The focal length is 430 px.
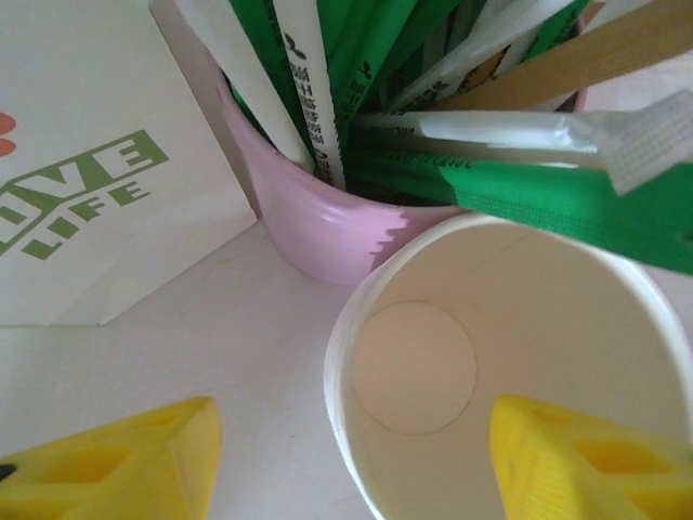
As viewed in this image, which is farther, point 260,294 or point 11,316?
point 260,294

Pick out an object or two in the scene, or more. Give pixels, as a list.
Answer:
- top cream paper cup (563, 325)

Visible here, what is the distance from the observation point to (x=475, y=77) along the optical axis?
12.6 centimetres

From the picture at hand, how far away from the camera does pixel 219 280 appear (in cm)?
25.1

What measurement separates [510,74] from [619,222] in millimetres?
59

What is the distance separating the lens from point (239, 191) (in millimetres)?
201

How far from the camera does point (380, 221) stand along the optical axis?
113 millimetres

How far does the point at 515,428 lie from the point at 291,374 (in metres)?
0.182

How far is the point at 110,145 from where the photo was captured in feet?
0.393

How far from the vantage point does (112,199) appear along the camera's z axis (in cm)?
14.8

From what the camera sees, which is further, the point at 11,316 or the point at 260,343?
the point at 260,343

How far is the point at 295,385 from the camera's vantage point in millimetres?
245

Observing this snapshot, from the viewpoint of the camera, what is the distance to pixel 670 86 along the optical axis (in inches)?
10.38

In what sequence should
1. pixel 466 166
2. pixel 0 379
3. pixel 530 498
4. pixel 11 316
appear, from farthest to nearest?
pixel 0 379 → pixel 11 316 → pixel 466 166 → pixel 530 498

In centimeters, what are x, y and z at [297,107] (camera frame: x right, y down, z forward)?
(-1.2, -3.8, 10.6)

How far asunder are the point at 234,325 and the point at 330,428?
0.266 ft

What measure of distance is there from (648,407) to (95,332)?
257 millimetres

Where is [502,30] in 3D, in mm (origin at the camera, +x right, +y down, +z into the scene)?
(35, -51, 94)
